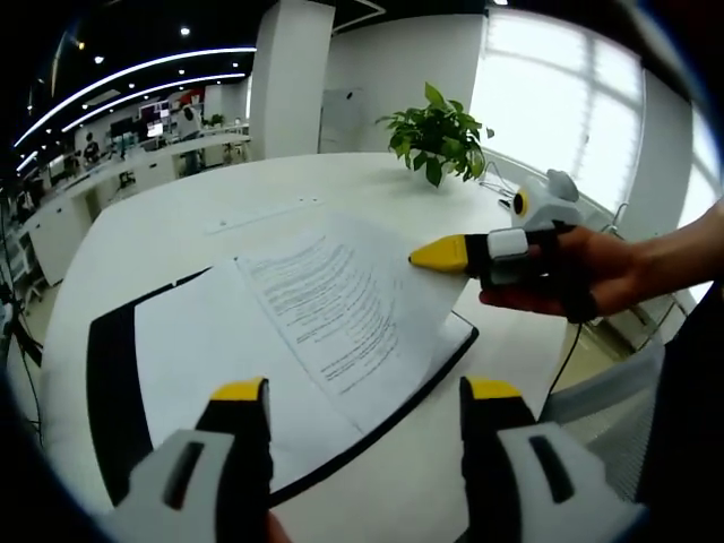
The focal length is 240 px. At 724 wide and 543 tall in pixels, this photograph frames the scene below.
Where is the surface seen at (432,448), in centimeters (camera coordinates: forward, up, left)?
(16.2, -15.7, -6.0)

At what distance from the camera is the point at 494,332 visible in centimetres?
28.3

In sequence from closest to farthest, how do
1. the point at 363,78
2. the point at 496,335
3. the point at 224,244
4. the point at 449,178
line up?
the point at 496,335, the point at 224,244, the point at 449,178, the point at 363,78

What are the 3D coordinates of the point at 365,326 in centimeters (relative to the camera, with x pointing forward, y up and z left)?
(25.9, -6.1, -0.1)

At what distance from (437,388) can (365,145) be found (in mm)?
3187

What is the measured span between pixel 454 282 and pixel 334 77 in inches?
150.69

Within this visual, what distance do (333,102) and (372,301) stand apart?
3.56 meters

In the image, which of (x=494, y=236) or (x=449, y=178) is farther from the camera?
(x=449, y=178)

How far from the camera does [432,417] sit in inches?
7.37

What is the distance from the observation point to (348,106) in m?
2.69

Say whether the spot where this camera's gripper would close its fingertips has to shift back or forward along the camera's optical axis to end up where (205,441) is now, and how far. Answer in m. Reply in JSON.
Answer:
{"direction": "back", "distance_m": 0.070}

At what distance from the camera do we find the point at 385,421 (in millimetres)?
178

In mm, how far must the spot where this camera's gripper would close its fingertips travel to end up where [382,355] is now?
118

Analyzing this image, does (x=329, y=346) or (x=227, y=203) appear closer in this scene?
(x=329, y=346)

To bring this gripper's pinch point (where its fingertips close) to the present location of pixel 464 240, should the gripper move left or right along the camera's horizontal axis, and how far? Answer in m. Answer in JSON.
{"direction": "right", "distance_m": 0.076}

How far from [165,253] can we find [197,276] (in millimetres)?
126

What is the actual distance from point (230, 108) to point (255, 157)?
4.81 meters

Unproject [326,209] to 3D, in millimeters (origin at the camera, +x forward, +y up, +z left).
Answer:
(521, 139, 86)

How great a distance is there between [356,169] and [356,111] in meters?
2.46

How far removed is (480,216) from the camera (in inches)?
25.18

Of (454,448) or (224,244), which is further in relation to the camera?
(224,244)

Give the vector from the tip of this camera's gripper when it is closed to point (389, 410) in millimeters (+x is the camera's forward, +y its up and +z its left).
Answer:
(67, -63, -18)

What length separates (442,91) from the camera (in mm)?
1895

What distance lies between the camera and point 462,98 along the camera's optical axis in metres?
1.81

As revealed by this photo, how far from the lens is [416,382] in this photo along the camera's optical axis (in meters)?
0.21

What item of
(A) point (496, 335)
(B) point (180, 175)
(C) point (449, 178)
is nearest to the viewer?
(A) point (496, 335)

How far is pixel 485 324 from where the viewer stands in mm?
293
